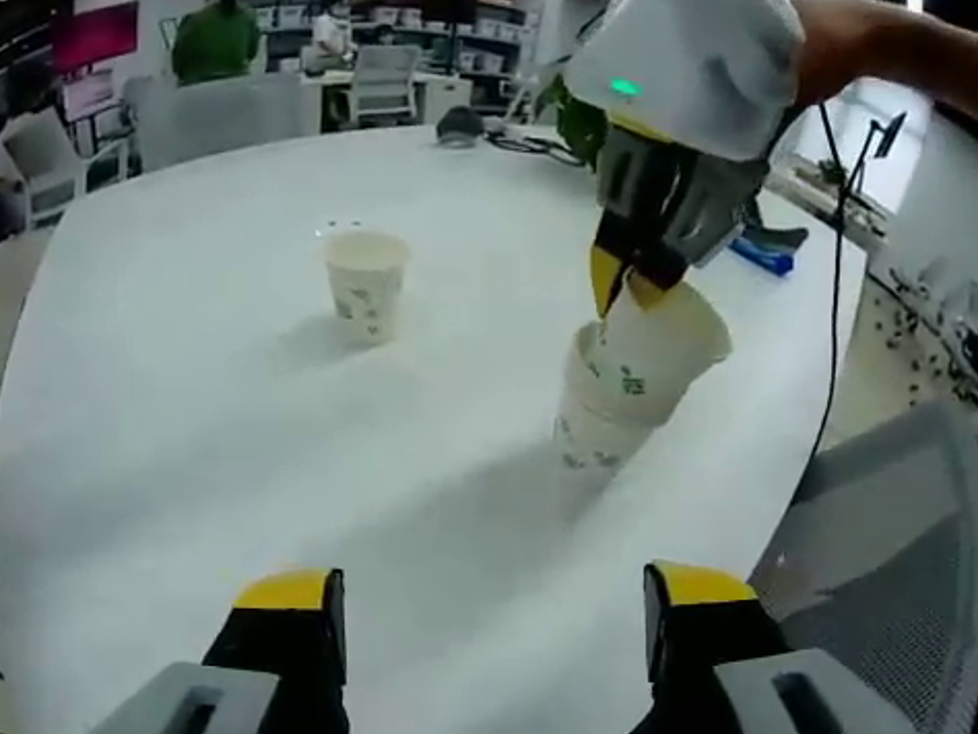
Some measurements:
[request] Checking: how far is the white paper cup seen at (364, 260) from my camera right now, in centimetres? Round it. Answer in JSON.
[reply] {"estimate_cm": 34}
